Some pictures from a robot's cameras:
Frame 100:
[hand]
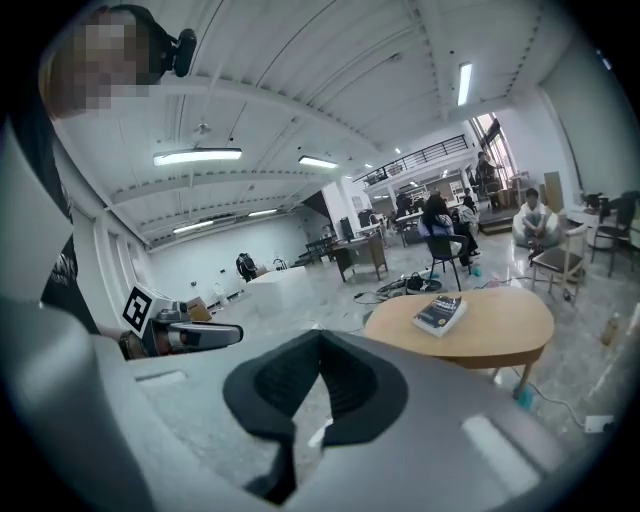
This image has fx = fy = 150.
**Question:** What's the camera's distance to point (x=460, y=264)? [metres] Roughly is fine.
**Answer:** It's about 1.8 m away.

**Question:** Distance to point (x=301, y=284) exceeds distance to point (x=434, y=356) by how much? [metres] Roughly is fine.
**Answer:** It's 2.4 m farther away.

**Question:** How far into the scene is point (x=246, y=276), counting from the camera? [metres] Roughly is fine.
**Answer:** Point (x=246, y=276) sits about 4.4 m away.

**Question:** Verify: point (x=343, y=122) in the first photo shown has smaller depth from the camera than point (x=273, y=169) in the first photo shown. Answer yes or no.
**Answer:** yes

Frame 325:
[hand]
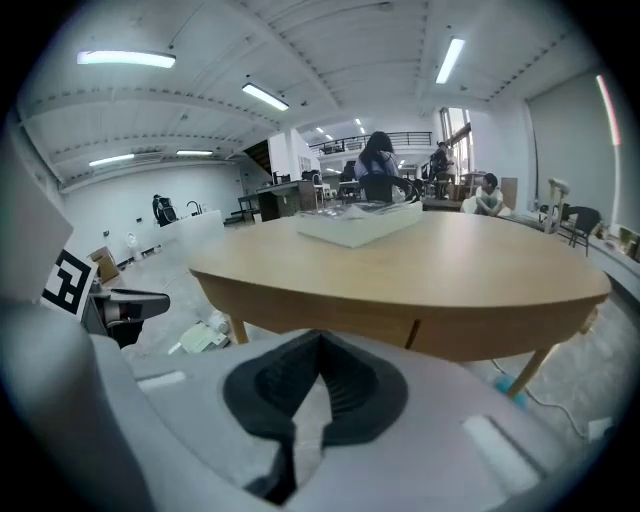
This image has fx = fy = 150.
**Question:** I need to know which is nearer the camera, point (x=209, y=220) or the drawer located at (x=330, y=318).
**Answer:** Looks like the drawer located at (x=330, y=318).

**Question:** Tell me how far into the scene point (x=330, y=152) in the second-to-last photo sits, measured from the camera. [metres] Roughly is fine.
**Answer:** Looks like 3.3 m.

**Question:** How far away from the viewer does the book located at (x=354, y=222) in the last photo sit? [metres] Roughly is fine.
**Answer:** I'd say 0.2 m.

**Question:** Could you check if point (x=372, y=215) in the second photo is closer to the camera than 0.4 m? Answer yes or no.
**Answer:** yes

